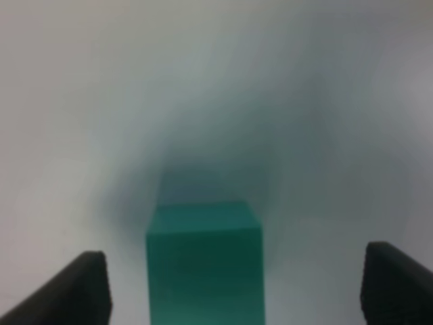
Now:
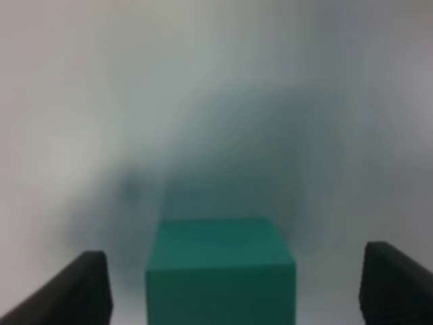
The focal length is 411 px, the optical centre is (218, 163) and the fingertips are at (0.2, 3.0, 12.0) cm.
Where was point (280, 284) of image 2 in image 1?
[251, 244]
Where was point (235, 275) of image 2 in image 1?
[215, 237]
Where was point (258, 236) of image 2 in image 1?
[237, 214]
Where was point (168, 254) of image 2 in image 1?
[164, 225]
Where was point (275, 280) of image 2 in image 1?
[247, 241]
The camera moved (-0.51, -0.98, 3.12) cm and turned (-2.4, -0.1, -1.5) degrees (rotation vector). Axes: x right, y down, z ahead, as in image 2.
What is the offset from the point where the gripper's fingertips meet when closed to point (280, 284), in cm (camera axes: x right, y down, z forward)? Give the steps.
In image 1: (251, 244)
Lens distortion: small
With the camera's turn undone = (251, 244) rotated by (2.4, 0.1, 1.5) degrees = (250, 227)
Disparity in y = 227 - 284 = -57 px
Pixels from centre = 227 - 163 = 64 px
Depth = (focal length * move down - pixels from centre * move ahead) / disparity = (411 * (-0.98) - 64 * 3.12) / (-57) = (-402.78 - 199.68) / (-57) = -602.46 / (-57) = 10.6 cm
Right of the camera = (x - centre x) * depth / focal length = (280 - 218) * 10.6 / 411 = 1.6 cm
Down from the camera = (y - centre y) * depth / focal length = (284 - 163) * 10.6 / 411 = 3.1 cm
Offset = (right, down, depth) - fingertips = (1.6, 3.1, 10.6) - (0.2, 3.0, 12.0) = (1.4, 0.1, -1.4) cm
Between the fingers? yes
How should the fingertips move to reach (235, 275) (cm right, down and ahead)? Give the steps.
In image 1: (215, 237)
Lens distortion: small
With the camera's turn undone = (215, 237) rotated by (2.4, 0.1, 1.5) degrees = (214, 219)
Disparity in y = 219 - 275 = -56 px
Pixels from centre = 219 - 163 = 56 px
Depth = (focal length * move down - pixels from centre * move ahead) / disparity = (411 * (-0.98) - 56 * 3.12) / (-56) = (-402.78 - 174.72) / (-56) = -577.5 / (-56) = 10.3 cm
Right of the camera = (x - centre x) * depth / focal length = (235 - 218) * 10.3 / 411 = 0.4 cm
Down from the camera = (y - centre y) * depth / focal length = (275 - 163) * 10.3 / 411 = 2.8 cm
Offset = (right, down, depth) - fingertips = (0.4, 2.8, 10.3) - (0.2, 3.0, 12.0) = (0.2, -0.2, -1.7) cm
Between the fingers? yes
